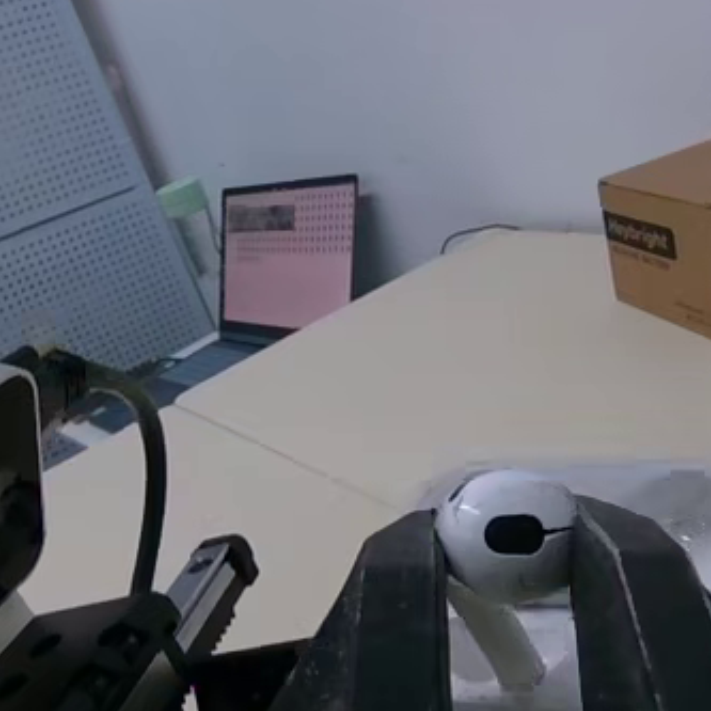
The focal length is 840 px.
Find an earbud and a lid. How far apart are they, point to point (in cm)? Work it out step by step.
Earbud: pixel (504, 526), depth ≈ 9.1 cm
Lid: pixel (709, 174), depth ≈ 55.7 cm
Difference across the image ≈ 26.2 cm
Depth difference = 55.7 - 9.1 = 46.6 cm
Total distance = sqrt(difference across the image^2 + depth difference^2) = sqrt(26.2^2 + 46.6^2) = 53.5 cm
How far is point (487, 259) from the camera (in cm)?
81.5
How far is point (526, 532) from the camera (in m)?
0.091
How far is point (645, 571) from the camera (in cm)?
7.6
